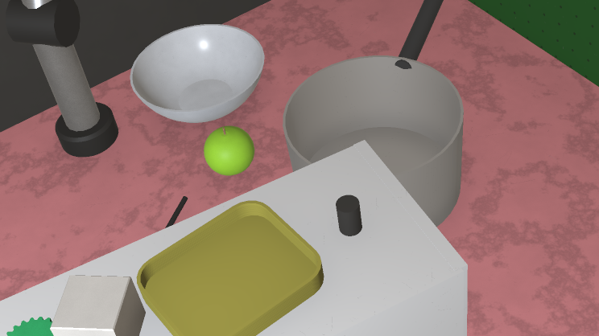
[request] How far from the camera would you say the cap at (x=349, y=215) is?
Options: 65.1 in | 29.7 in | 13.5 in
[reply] 29.7 in
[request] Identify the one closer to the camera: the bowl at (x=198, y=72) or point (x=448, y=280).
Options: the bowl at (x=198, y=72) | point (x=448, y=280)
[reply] point (x=448, y=280)
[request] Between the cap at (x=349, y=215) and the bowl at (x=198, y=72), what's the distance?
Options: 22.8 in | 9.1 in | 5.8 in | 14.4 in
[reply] 22.8 in
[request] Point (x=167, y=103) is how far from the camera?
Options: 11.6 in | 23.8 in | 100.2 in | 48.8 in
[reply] 48.8 in
